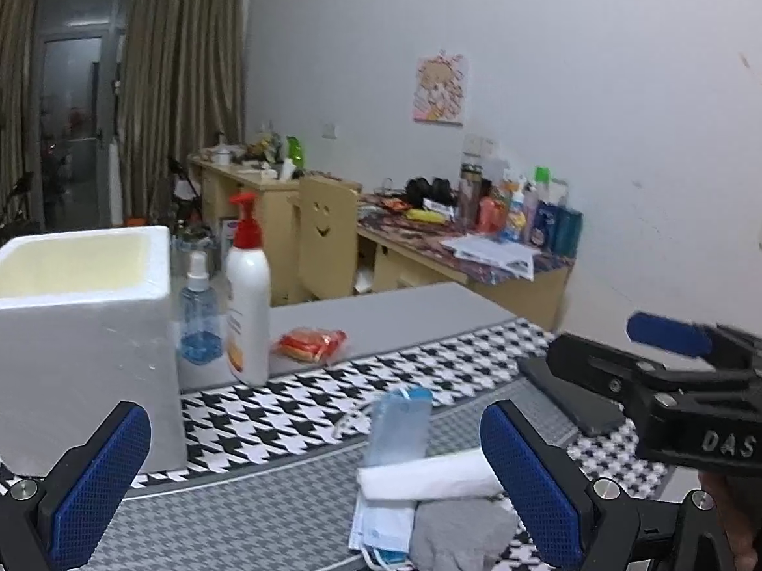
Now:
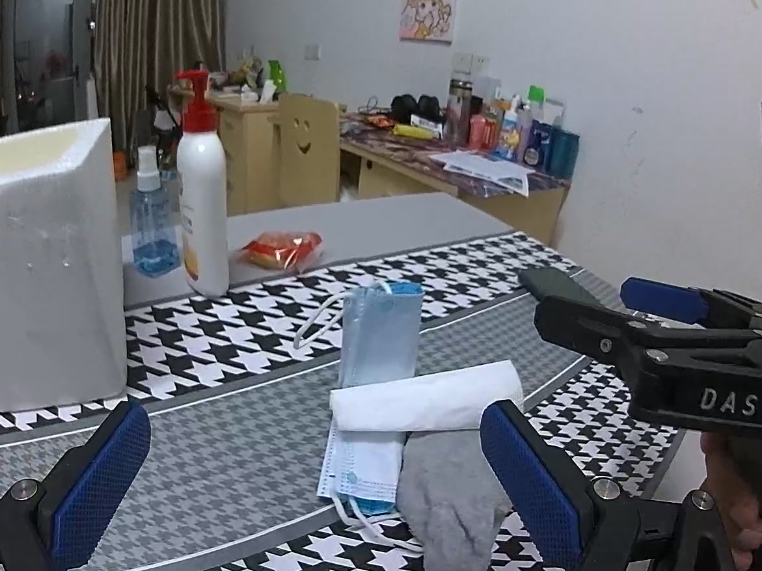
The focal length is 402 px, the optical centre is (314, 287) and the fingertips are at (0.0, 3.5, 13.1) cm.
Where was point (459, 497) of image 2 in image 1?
[457, 547]
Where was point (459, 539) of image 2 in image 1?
out of view
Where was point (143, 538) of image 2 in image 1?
out of view
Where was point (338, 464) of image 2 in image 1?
[364, 525]
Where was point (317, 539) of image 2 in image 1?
out of view
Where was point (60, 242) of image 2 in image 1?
[149, 350]
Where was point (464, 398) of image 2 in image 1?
[465, 473]
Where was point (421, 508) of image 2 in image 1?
[428, 556]
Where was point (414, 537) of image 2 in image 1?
out of view
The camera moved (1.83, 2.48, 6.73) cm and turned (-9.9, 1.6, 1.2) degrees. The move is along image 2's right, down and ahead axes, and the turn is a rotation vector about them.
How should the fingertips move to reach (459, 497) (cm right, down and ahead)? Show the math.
Match in image 1: (457, 547)
Lens distortion: too large to triangulate
Depth ≈ 16.7 cm
Right of the camera ≈ 7.1 cm
Down from the camera ≈ 10.2 cm
From the fingertips = (right, down, depth) - fingertips = (7.1, 10.2, 16.7) - (0.0, 3.5, 13.1) = (7.1, 6.7, 3.6) cm
Would closing now pinch that exact spot? no
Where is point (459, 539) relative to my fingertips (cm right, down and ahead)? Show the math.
Match in image 1: out of view, so can't triangulate
Depth ≈ 14.5 cm
Right of the camera ≈ 6.5 cm
Down from the camera ≈ 11.3 cm
From the fingertips = (right, down, depth) - fingertips = (6.5, 11.3, 14.5) - (0.0, 3.5, 13.1) = (6.5, 7.8, 1.4) cm
Would closing now pinch that exact spot? no
